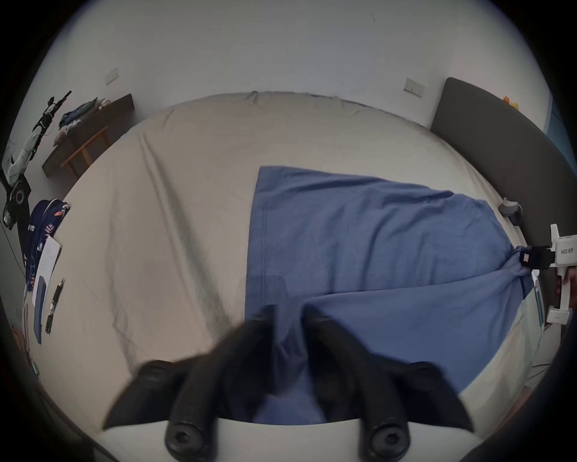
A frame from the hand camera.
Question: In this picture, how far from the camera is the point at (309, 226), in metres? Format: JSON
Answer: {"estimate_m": 0.211}

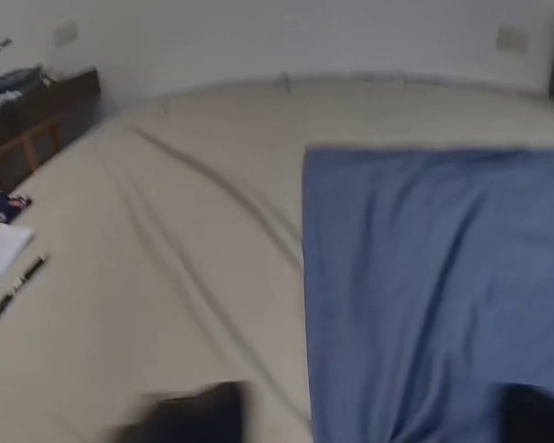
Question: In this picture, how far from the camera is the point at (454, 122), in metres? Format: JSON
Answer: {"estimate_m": 0.591}

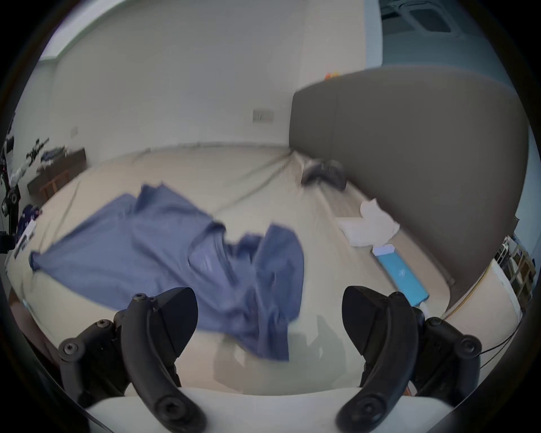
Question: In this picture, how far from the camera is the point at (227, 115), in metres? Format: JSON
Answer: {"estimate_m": 1.122}

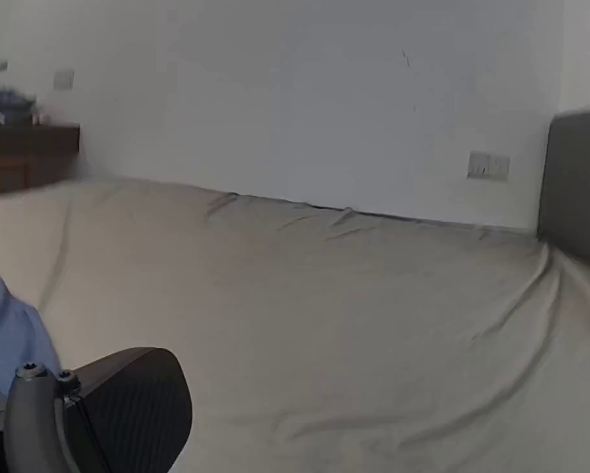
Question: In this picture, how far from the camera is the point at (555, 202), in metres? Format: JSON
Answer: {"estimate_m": 1.091}

